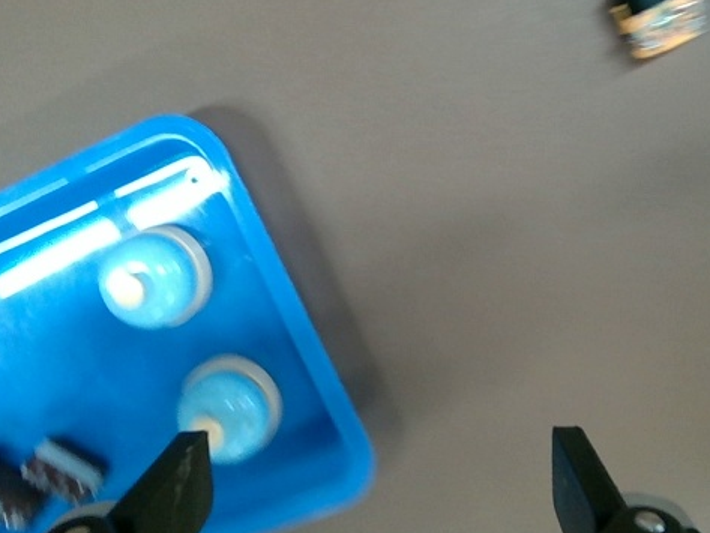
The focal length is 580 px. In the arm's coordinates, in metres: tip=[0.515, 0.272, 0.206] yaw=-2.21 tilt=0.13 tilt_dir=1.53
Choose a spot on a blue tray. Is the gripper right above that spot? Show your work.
Blue tray: at (36, 364)
Going straight down, the gripper lands at: (433, 261)
Offset right in the picture ≈ -0.275 m
Offset up in the picture ≈ -0.073 m
Picture right, in the arm's axes = (cos(yaw), sin(yaw)) = (cos(-2.21), sin(-2.21)) = (-0.597, -0.803)
Picture up, in the arm's axes = (-sin(yaw), cos(yaw)) = (0.803, -0.597)
Move = offset right × picture right + offset up × picture up = -0.275 × (-0.597, -0.803) + (-0.073) × (0.803, -0.597) = (0.106, 0.264) m
Target = tip + move = (0.515, 0.272) + (0.106, 0.264) = (0.621, 0.536) m
Length of the move = √(0.106² + 0.264²) = 0.284 m
Lined up (within 0.02 m)? 0.284 ≥ 0.02, so no
